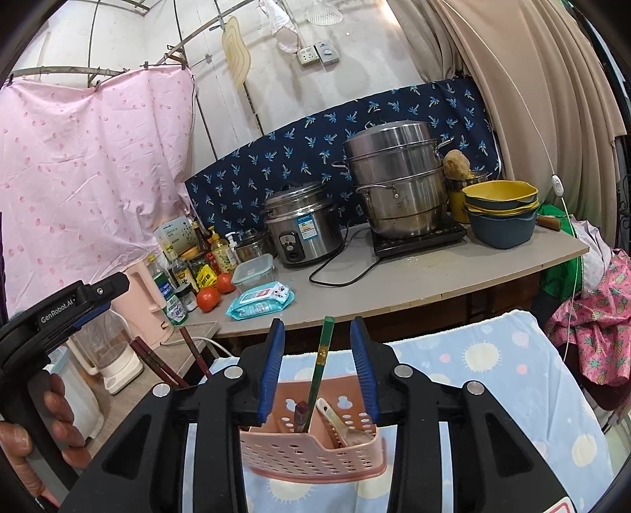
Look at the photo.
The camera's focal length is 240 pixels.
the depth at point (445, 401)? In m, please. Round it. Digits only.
0.06
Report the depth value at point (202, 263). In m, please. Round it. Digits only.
0.93
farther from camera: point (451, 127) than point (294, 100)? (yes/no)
no
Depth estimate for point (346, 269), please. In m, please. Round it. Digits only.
0.72
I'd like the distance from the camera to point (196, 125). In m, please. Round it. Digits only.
1.03
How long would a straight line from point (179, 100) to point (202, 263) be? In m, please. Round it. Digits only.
0.86
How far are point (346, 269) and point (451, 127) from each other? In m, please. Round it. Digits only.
0.71
